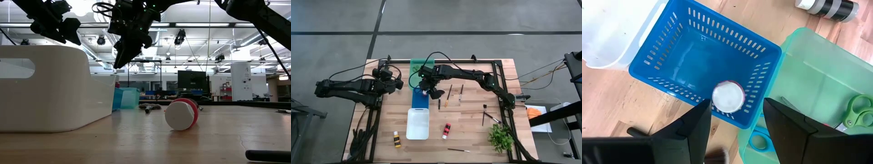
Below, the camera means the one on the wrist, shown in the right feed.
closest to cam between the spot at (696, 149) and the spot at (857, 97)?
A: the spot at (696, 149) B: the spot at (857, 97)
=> A
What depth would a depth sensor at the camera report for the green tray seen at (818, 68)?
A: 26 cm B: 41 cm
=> A
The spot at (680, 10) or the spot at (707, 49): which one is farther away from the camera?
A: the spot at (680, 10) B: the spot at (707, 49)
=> B
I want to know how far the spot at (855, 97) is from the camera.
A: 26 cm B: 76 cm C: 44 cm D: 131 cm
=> A
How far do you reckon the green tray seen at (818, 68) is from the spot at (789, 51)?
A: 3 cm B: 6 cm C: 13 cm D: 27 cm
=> B
